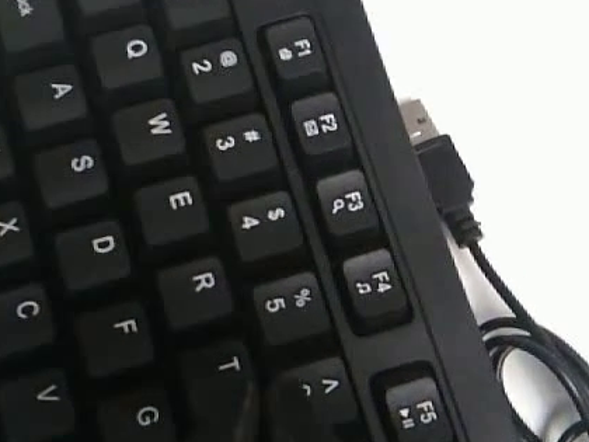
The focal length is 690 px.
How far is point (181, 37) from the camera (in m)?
0.160
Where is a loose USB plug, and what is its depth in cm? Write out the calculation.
Position in the image: (436, 148)
Edges: (417, 100), (473, 242)
Size in pixels = √((473 - 417)² + (242 - 100)²) = 153 px
Physical size ≈ 4.0 cm
Depth = focal length · physical size / size in pixels = 690 · 4.0 / 153 = 18.0 cm
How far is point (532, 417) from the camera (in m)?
0.168
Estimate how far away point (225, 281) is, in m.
0.149
